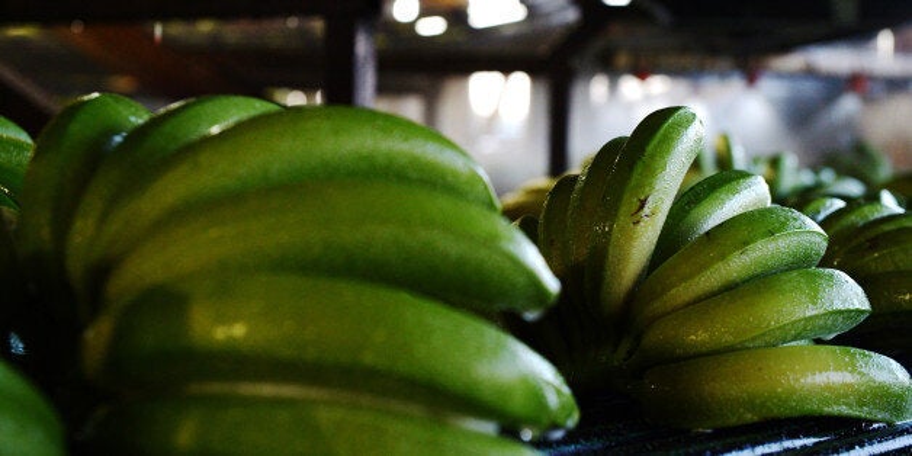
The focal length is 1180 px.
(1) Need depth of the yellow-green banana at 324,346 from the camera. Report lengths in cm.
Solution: The camera is 42.8cm from the yellow-green banana at 324,346.
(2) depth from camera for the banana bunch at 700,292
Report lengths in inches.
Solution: 21.6in, roughly.
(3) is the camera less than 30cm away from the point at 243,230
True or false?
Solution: False.
